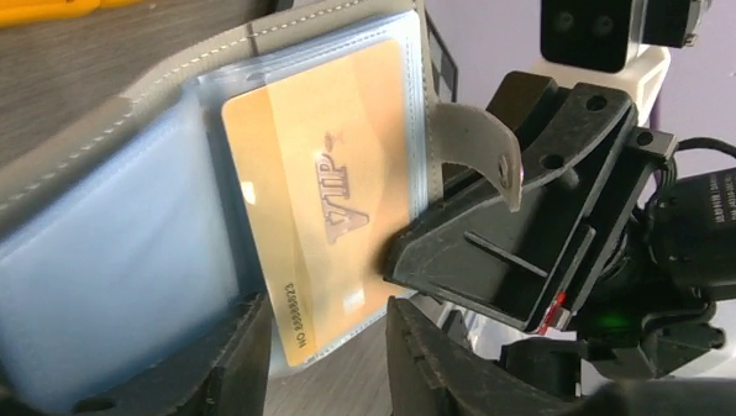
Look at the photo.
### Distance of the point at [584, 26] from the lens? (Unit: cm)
24.0 cm

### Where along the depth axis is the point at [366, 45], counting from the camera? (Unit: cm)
13.8 cm

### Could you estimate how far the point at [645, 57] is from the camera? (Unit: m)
0.243 m

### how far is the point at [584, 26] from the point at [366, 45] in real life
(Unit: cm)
14.3 cm

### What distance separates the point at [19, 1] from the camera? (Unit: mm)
201 mm

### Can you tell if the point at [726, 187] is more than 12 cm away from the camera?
Yep

